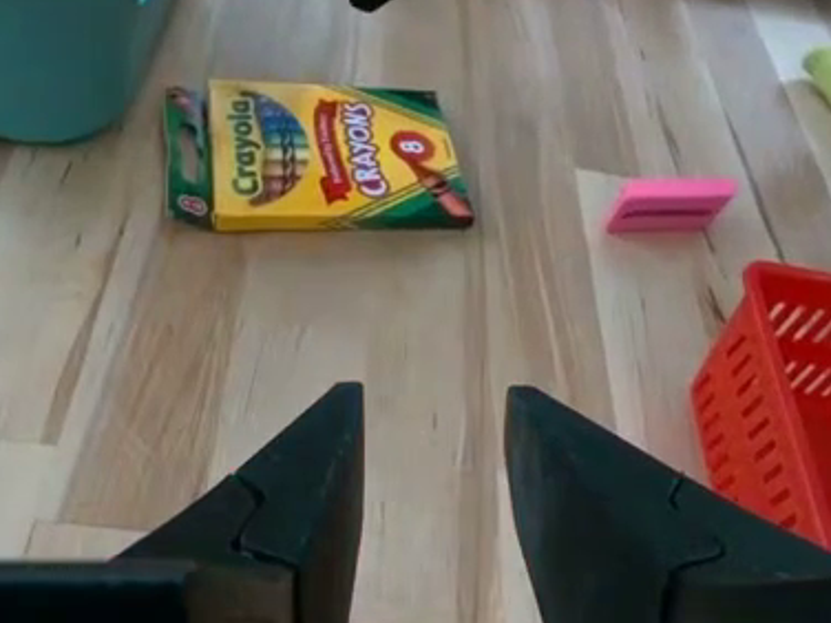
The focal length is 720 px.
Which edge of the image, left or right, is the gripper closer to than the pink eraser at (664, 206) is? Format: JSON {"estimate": "left"}
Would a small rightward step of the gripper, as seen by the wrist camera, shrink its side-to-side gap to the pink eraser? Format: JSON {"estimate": "yes"}
